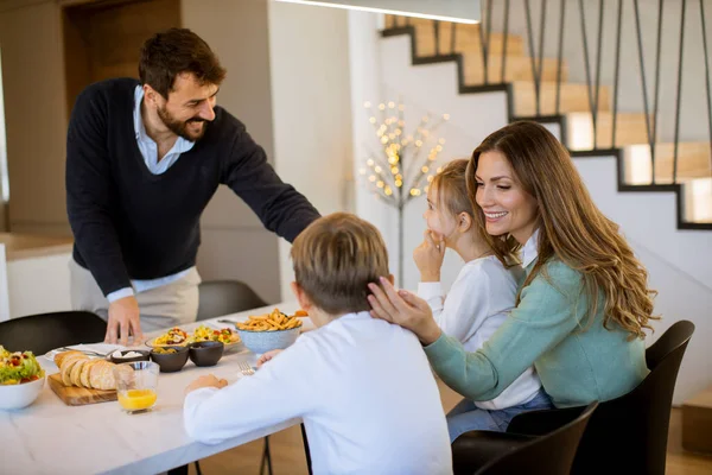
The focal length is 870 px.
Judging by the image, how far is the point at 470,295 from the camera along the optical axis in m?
2.16

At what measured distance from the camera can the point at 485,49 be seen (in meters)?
4.82

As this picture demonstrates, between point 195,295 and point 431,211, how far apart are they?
1.17 m

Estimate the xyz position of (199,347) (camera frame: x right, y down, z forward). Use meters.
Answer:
(-0.39, 0.28, 2.18)

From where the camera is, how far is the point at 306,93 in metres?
5.39

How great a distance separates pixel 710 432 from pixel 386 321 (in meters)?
2.60

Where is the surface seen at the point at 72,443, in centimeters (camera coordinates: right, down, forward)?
(-53, 39, 163)

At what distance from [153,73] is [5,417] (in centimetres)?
122

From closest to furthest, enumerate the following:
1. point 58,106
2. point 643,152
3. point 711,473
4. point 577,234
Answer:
point 577,234
point 711,473
point 643,152
point 58,106

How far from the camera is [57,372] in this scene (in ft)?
7.09

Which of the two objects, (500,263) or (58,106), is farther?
(58,106)

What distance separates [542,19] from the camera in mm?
4637

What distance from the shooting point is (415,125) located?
5.20 meters

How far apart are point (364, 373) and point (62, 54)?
18.5ft

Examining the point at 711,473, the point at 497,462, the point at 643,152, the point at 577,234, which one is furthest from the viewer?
the point at 643,152

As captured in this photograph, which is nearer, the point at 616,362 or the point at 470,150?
the point at 616,362

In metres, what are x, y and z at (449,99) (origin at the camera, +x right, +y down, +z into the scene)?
(0.54, -0.80, 5.02)

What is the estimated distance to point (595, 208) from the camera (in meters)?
2.03

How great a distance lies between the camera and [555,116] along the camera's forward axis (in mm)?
4547

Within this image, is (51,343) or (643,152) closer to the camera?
(51,343)

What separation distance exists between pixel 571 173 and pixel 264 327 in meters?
0.86

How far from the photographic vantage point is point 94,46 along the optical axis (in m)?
6.64

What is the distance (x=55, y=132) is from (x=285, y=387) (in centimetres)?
553
